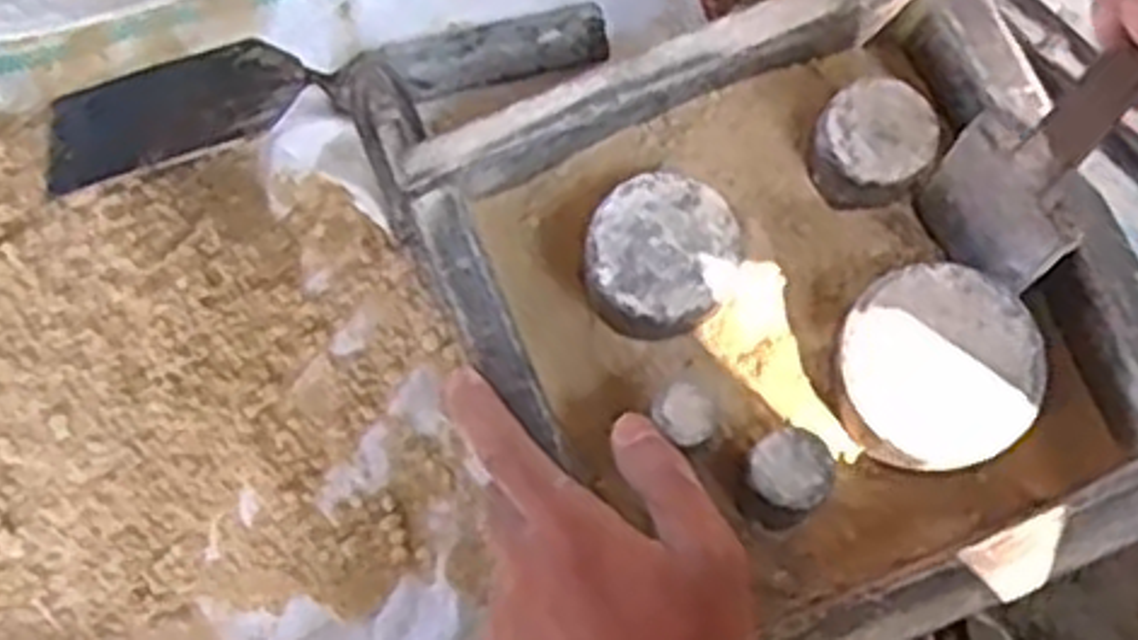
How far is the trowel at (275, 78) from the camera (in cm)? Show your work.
Opposite edges: (50, 143), (598, 9)
Physical size ≈ 26.6 cm
Size in the image = √((598 - 50)² + (143 - 9)²) = 564 px
Focal length ≈ 1350 px
Distance = focal length × physical size / size in the image = 1350 × 26.6 / 564 = 63.7 cm
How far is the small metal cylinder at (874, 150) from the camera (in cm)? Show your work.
Opposite edges: (809, 143), (940, 143)
Physical size ≈ 5.2 cm
Size in the image = 940 - 809 = 131 px
Distance = focal length × physical size / size in the image = 1350 × 5.2 / 131 = 53.6 cm
